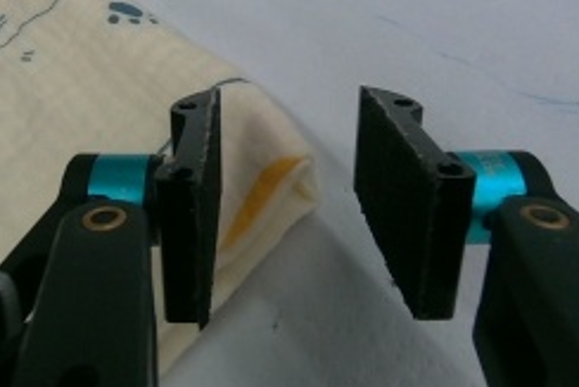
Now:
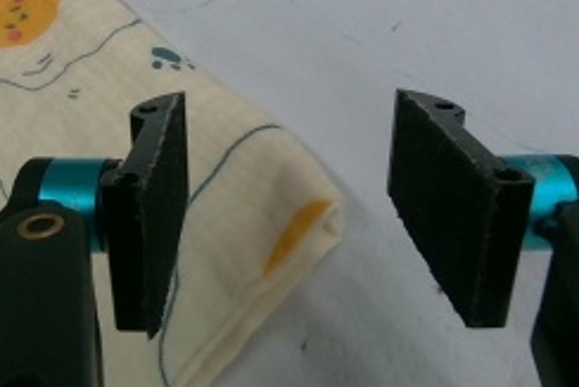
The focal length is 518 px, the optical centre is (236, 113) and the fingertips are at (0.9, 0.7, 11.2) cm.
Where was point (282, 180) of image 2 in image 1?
[247, 137]
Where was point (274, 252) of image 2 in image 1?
[237, 219]
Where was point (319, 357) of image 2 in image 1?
[292, 336]
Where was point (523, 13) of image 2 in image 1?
out of view
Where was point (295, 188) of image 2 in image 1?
[261, 146]
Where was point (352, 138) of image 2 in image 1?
[328, 90]
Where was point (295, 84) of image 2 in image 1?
[267, 34]
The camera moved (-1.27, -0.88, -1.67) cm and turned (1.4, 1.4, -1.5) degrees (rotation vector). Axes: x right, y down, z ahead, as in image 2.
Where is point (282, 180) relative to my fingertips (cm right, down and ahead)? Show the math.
In image 1: (247, 137)
Lens distortion: small
Without the rotation = (247, 137) rotated by (-1.4, -1.4, 1.5) degrees = (234, 150)
Disparity in x = 234 - 282 = -48 px
Pixels from centre = 234 - 236 = -2 px
Depth = (focal length · move right - pixels from centre · move ahead) / disparity = (518 · (-1.27) - (-2) · (-1.67)) / (-48) = (-657.86 - 3.34) / (-48) = -661.2 / (-48) = 13.8 cm
Right of the camera = (x - centre x) · depth / focal length = (282 - 236) · 13.8 / 518 = 1.2 cm
Down from the camera = (y - centre y) · depth / focal length = (180 - 113) · 13.8 / 518 = 1.8 cm
Offset = (right, down, depth) - fingertips = (1.2, 1.8, 13.8) - (0.9, 0.7, 11.2) = (0.3, 1.1, 2.6) cm
Between the fingers? no
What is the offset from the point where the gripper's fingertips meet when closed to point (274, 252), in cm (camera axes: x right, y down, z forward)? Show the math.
In image 1: (237, 219)
Lens distortion: small
Without the rotation = (237, 219) rotated by (-1.4, -1.4, 1.5) degrees = (221, 232)
Disparity in x = 221 - 274 = -53 px
Pixels from centre = 221 - 236 = -15 px
Depth = (focal length · move right - pixels from centre · move ahead) / disparity = (518 · (-1.27) - (-15) · (-1.67)) / (-53) = (-657.86 - 25.05) / (-53) = -682.91 / (-53) = 12.9 cm
Right of the camera = (x - centre x) · depth / focal length = (274 - 236) · 12.9 / 518 = 0.9 cm
Down from the camera = (y - centre y) · depth / focal length = (252 - 113) · 12.9 / 518 = 3.5 cm
Offset = (right, down, depth) - fingertips = (0.9, 3.5, 12.9) - (0.9, 0.7, 11.2) = (0.0, 2.8, 1.7) cm
Between the fingers? no
